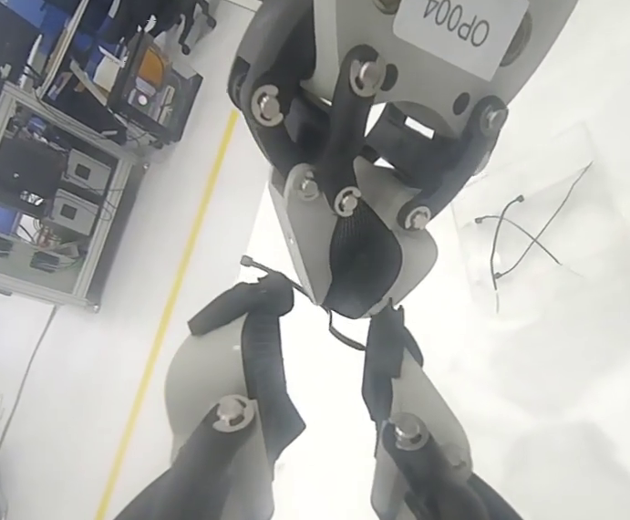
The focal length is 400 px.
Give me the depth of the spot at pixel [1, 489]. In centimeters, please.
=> roughly 316.0 centimeters
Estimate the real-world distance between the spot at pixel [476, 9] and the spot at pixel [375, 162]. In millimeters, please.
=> roughly 51 millimeters
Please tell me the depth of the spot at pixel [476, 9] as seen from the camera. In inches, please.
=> roughly 4.3 inches
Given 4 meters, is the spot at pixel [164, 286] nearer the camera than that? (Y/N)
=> Y
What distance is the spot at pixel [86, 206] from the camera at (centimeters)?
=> roughly 302.5 centimeters
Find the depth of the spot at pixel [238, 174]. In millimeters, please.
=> roughly 2187 millimeters
